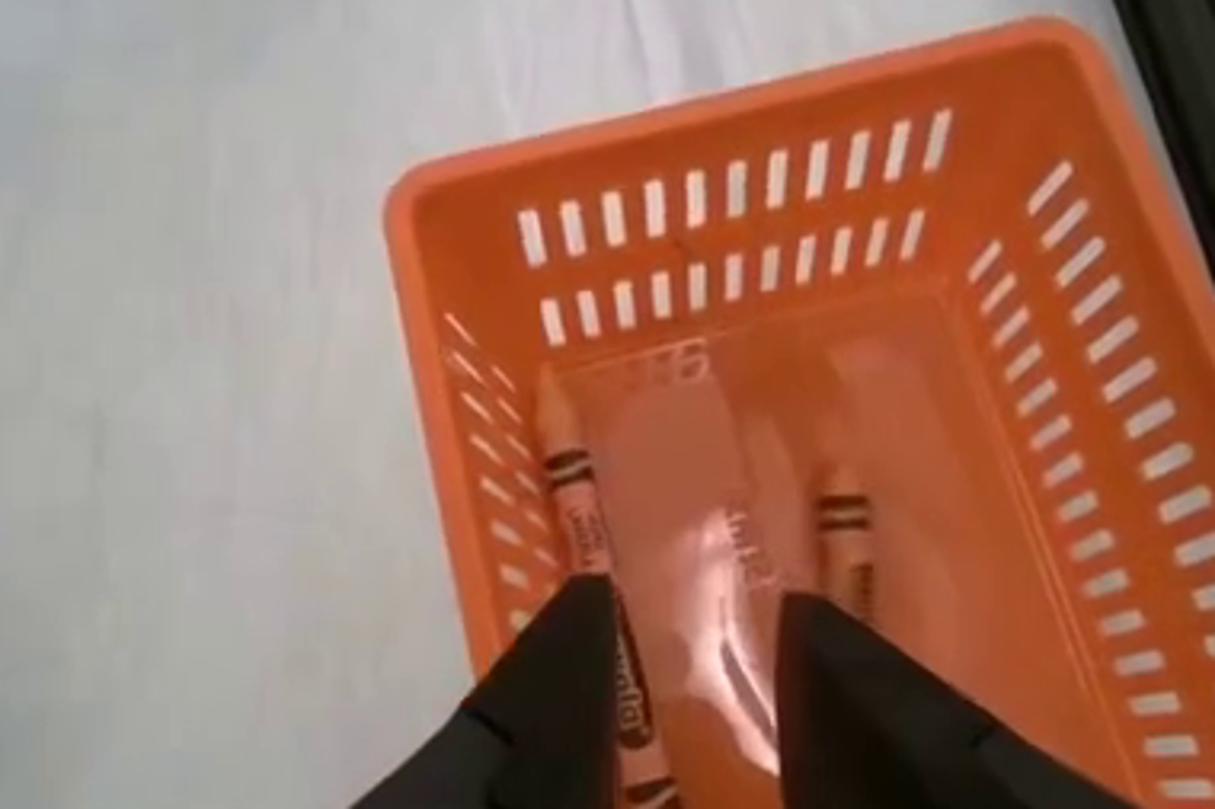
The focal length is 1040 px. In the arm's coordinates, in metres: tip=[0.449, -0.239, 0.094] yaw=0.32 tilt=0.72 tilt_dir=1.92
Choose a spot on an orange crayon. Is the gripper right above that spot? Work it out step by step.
Orange crayon: pixel (650, 791)
Spot straight below the gripper: (669, 726)
Error right in the picture ≈ -0.004 m
Error up in the picture ≈ -0.011 m
Picture right, in the arm's axes = (cos(yaw), sin(yaw)) = (cos(0.32), sin(0.32)) = (0.949, 0.315)
Picture up, in the arm's axes = (-sin(yaw), cos(yaw)) = (-0.315, 0.949)
Move = error right · picture right + error up · picture up = -0.004 · (0.949, 0.315) + (-0.011) · (-0.315, 0.949) = (0.000, -0.012) m
New position = tip + move = (0.449, -0.239) + (0.000, -0.012) = (0.449, -0.251) m
Length of the move = √(0.000² + (-0.012)²) = 0.012 m
Lined up (within 0.02 m)? 0.012 < 0.02, so yes
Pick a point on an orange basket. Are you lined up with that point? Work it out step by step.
Orange basket: pixel (858, 263)
Spot straight below the gripper: (669, 726)
Error right in the picture ≈ 0.038 m
Error up in the picture ≈ 0.085 m
Picture right, in the arm's axes = (cos(yaw), sin(yaw)) = (cos(0.32), sin(0.32)) = (0.949, 0.315)
Picture up, in the arm's axes = (-sin(yaw), cos(yaw)) = (-0.315, 0.949)
Move = error right · picture right + error up · picture up = 0.038 · (0.949, 0.315) + 0.085 · (-0.315, 0.949) = (0.009, 0.093) m
New position = tip + move = (0.449, -0.239) + (0.009, 0.093) = (0.458, -0.146) m
Length of the move = √(0.009² + 0.093²) = 0.093 m
Lined up (within 0.02 m)? 0.093 ≥ 0.02, so no
